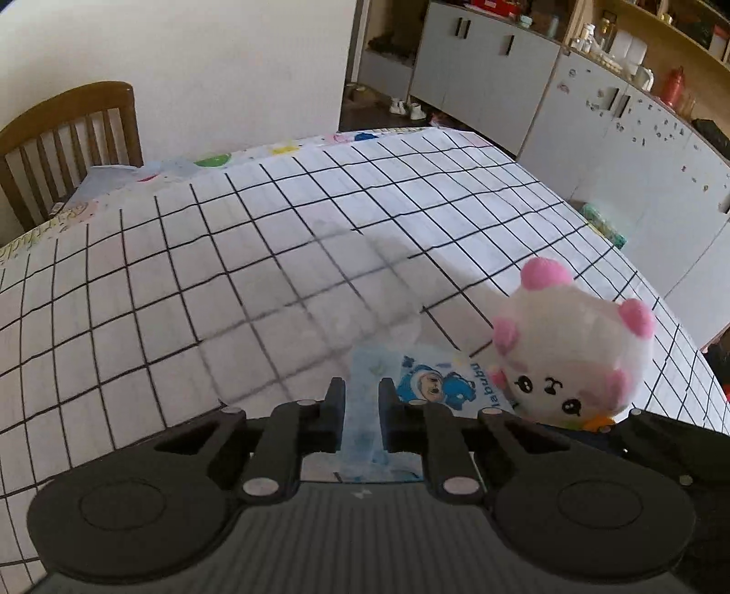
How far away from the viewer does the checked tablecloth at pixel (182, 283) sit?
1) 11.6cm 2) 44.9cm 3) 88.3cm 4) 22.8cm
4)
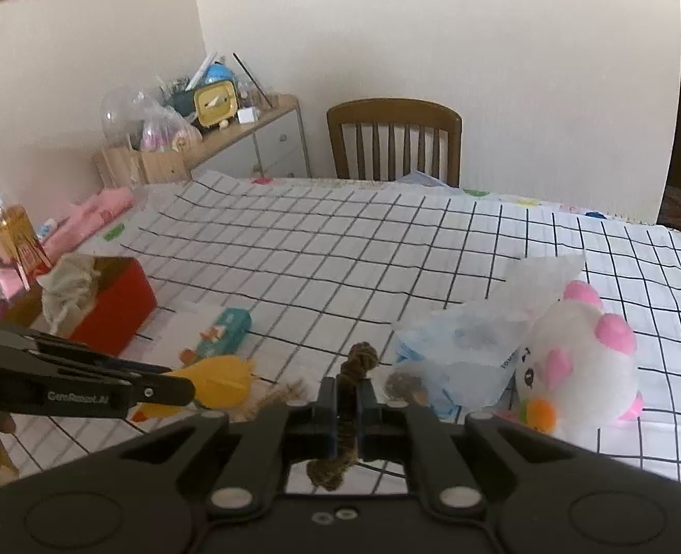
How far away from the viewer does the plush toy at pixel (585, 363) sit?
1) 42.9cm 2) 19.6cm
2)
